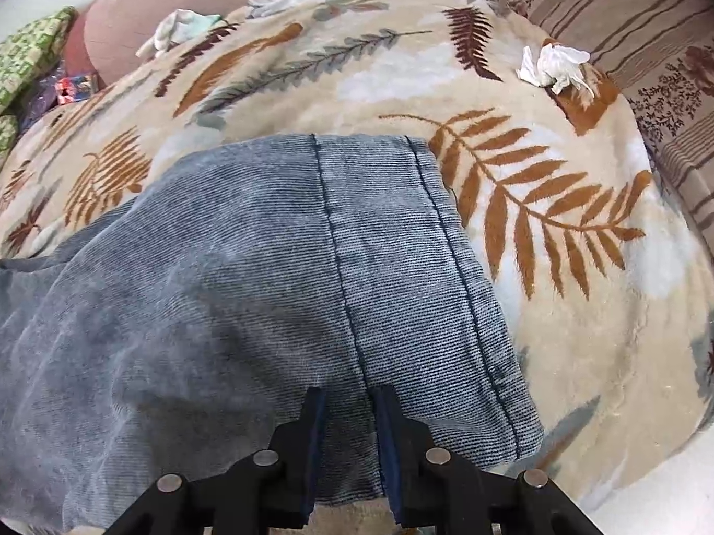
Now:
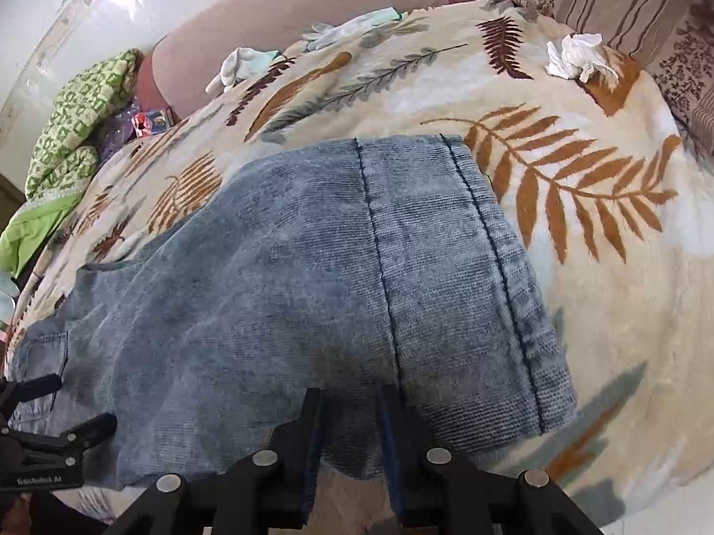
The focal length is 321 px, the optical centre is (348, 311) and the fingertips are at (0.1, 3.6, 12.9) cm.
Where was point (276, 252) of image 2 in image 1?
[223, 276]
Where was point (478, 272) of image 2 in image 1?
[448, 308]
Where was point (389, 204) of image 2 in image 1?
[352, 218]
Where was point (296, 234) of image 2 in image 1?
[246, 254]
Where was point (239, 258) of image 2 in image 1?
[177, 277]
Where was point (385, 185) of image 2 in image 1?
[346, 194]
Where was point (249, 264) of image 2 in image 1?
[189, 288]
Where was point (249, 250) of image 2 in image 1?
[189, 269]
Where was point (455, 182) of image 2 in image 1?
[419, 197]
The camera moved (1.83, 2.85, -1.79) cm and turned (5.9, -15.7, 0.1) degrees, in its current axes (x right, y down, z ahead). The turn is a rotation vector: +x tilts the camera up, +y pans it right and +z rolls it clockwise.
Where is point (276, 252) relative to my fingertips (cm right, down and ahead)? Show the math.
In image 1: (223, 276)
Lens distortion: small
Corrected for the turn = (223, 276) rotated by (-5.9, 15.7, -0.1) degrees = (317, 311)
Shift in y = 311 − 252 = 59 px
Pixels from centre = 311 − 311 = 0 px
Depth = (focal length × move down − pixels from centre × move ahead) ÷ shift = (321 × 2.85 − 0 × (-1.79)) ÷ 59 = (914.85 − 0) ÷ 59 = 914.85 ÷ 59 = 15.5 cm
Right of the camera = (x − centre x) × depth ÷ focal length = (276 − 348) × 15.5 ÷ 321 = -3.5 cm
Down from the camera = (y − centre y) × depth ÷ focal length = (252 − 311) × 15.5 ÷ 321 = -2.8 cm
Offset = (right, down, depth) − fingertips = (-3.5, -2.8, 15.5) − (0.1, 3.6, 12.9) = (-3.6, -6.4, 2.6) cm
Would the fingertips close on that exact spot? no
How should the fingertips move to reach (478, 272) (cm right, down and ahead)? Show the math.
In image 1: (448, 308)
Lens distortion: small
Corrected for the turn = (448, 308) rotated by (-5.9, 15.7, -0.1) degrees = (557, 343)
Shift in x = 557 − 478 = 79 px
Pixels from centre = 557 − 348 = 209 px
Depth = (focal length × move right − pixels from centre × move ahead) ÷ shift = (321 × 1.83 − 209 × (-1.79)) ÷ 79 = (587.43 − (-374.11)) ÷ 79 = 961.54 ÷ 79 = 12.2 cm
Right of the camera ≈ 5.3 cm
Down from the camera ≈ -1.6 cm
Offset = (right, down, depth) − fingertips = (5.3, -1.6, 12.2) − (0.1, 3.6, 12.9) = (5.2, -5.2, -0.7) cm
Would the fingertips close on that exact spot? no
